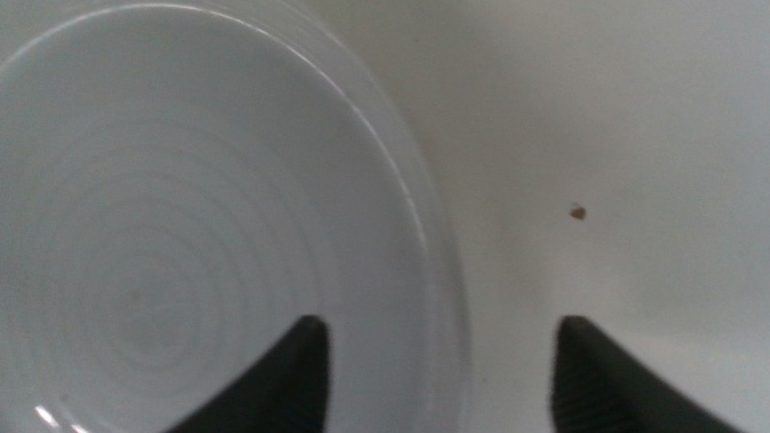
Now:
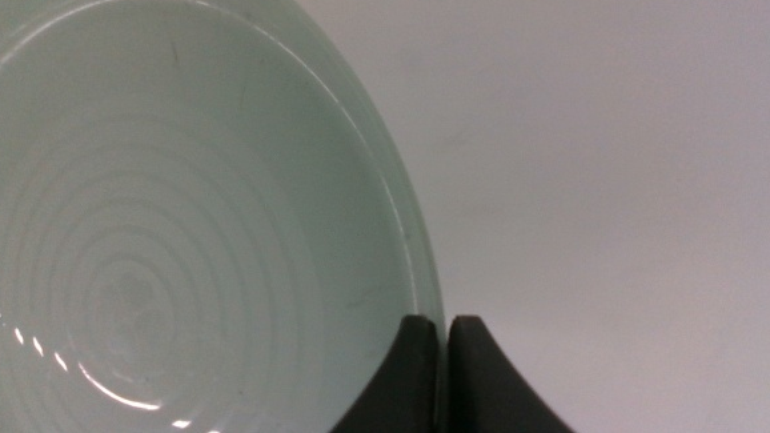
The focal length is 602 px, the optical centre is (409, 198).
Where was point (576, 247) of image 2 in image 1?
out of view
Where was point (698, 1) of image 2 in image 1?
out of view
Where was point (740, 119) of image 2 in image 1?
out of view
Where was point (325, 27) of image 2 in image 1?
out of view
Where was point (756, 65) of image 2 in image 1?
out of view
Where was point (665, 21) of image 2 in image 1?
out of view
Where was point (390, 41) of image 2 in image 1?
out of view
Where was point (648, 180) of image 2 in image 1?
out of view
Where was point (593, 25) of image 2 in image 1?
out of view
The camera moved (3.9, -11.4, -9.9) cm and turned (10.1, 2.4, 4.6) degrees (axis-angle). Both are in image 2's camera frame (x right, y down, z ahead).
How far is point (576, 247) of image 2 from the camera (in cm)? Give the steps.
Match in image 1: out of view, so can't triangulate
Estimated depth ≈ 23.7 cm
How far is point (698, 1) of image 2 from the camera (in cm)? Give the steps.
Match in image 1: out of view, so can't triangulate
Estimated depth ≈ 23.8 cm
